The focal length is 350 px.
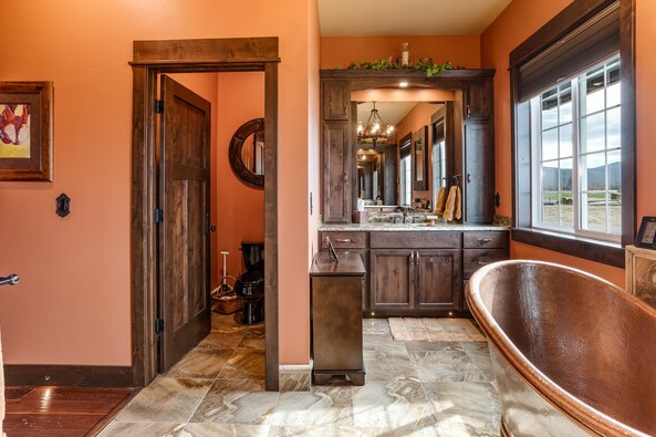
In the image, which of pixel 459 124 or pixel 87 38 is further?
pixel 459 124

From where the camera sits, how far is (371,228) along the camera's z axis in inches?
137

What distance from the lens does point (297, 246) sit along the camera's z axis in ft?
7.31

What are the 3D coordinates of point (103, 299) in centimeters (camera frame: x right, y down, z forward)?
(-145, 52, 228)

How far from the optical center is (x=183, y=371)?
2491mm

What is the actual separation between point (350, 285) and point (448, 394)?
884 millimetres

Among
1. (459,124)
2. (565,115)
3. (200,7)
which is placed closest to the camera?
(200,7)

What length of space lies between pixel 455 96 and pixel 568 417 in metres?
3.51

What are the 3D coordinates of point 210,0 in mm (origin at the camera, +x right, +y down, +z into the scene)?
(-746, -1388, 2205)

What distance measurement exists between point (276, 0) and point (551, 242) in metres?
2.62

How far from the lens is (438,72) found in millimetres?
3558

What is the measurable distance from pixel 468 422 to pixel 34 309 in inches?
107

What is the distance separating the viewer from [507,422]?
5.05 ft

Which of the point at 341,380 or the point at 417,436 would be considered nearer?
the point at 417,436

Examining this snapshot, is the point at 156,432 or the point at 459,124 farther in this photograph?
the point at 459,124

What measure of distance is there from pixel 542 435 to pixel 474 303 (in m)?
0.48

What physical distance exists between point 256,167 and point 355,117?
1285mm

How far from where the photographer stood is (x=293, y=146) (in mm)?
2213

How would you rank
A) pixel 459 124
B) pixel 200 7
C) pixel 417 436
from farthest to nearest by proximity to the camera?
pixel 459 124, pixel 200 7, pixel 417 436

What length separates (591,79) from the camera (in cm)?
246

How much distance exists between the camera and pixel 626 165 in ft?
6.49

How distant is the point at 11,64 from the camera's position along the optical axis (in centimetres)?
222

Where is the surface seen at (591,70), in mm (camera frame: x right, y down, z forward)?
(1816, -1024, 2388)
